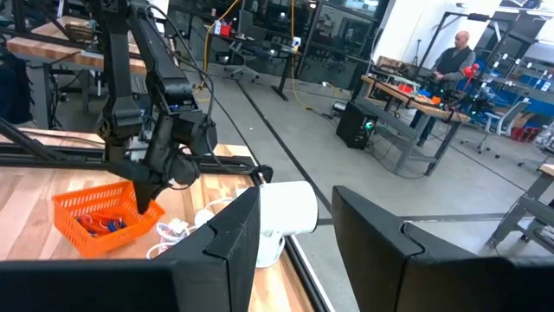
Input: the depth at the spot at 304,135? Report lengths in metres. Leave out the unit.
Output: 3.46
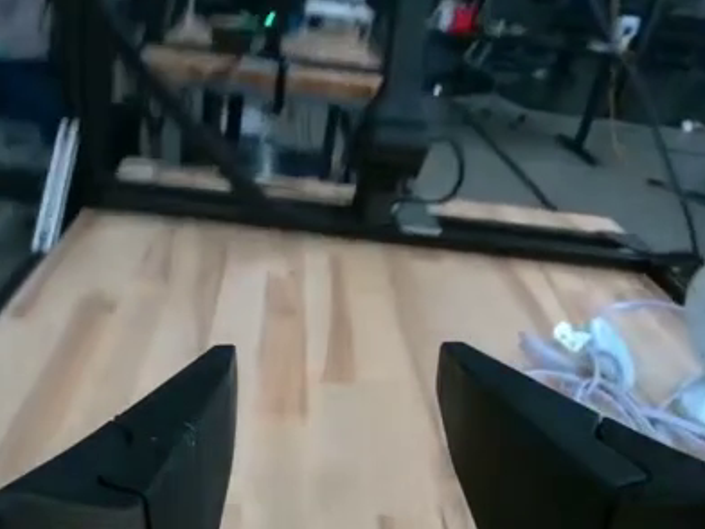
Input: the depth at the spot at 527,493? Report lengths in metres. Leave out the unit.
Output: 0.08
